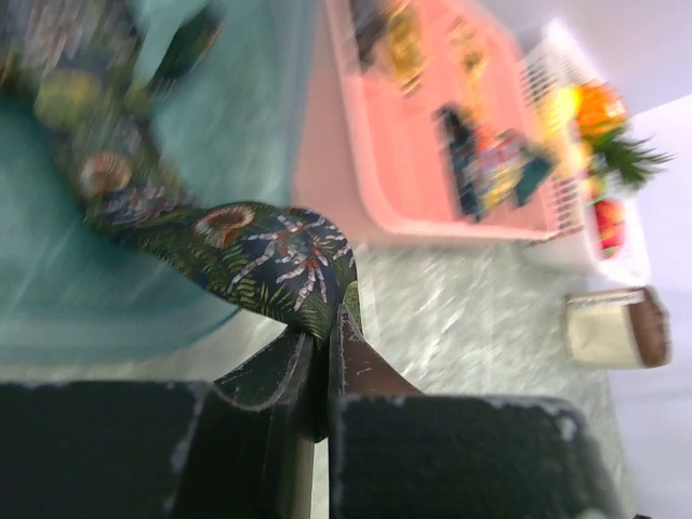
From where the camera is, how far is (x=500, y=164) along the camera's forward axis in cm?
38.9

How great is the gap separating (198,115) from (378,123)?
13.0 cm

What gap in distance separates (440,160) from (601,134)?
436 mm

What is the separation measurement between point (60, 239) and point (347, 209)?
15.8 cm

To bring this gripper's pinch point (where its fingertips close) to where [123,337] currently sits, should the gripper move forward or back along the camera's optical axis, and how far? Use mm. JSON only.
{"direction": "forward", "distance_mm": 70}

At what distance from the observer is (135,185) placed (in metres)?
0.20

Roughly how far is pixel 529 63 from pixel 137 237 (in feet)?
1.90

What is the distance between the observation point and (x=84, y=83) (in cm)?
18.5

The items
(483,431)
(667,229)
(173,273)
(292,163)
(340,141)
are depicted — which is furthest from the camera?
(667,229)

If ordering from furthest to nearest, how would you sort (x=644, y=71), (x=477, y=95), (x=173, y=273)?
1. (x=644, y=71)
2. (x=477, y=95)
3. (x=173, y=273)

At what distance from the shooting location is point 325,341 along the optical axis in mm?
110

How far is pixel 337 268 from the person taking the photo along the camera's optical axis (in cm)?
14.6

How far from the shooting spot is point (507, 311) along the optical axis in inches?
20.66

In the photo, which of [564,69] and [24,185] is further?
[564,69]

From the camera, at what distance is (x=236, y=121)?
0.975ft

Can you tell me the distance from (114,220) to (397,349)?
0.25m

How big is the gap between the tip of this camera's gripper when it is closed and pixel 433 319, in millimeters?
281

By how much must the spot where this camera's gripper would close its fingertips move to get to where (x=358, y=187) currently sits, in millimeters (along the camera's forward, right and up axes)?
(106, 14, 63)

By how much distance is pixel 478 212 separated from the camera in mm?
384

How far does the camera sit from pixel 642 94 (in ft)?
2.37

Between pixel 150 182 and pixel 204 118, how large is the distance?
0.09 meters

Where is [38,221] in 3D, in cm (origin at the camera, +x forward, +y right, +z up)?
(20.3, -14.9, 2.0)

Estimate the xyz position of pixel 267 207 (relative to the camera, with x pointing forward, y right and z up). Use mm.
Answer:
(151, -27, 20)

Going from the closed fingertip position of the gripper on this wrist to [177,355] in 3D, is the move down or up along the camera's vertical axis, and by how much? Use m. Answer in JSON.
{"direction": "down", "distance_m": 0.035}

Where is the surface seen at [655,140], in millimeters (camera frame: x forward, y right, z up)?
(751, 559, 219)

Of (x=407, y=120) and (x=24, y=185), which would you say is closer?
(x=24, y=185)

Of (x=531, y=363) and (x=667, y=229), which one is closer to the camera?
(x=531, y=363)
